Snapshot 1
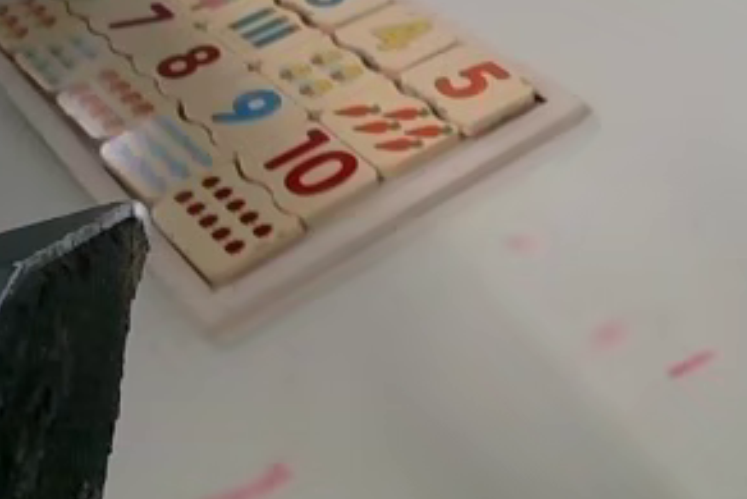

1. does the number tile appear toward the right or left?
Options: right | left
left
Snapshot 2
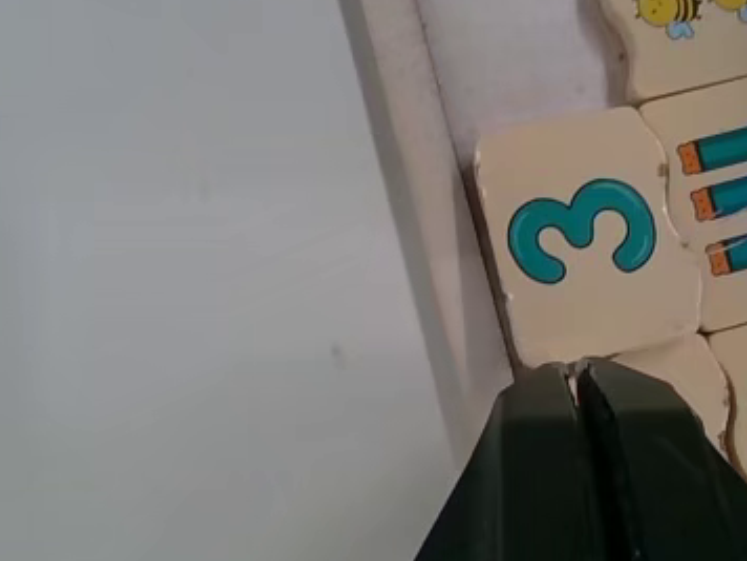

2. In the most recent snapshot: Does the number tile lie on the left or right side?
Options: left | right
right
